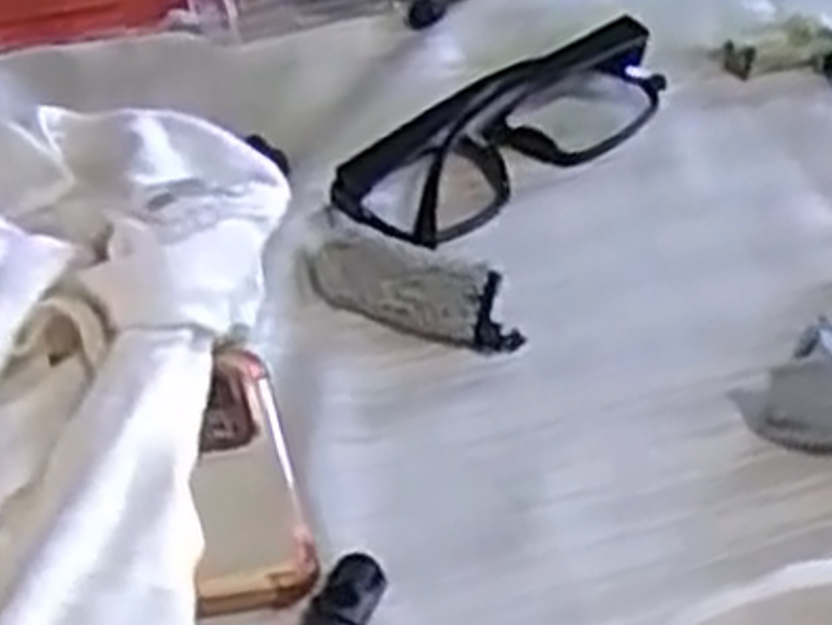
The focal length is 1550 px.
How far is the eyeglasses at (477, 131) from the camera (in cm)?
50.5
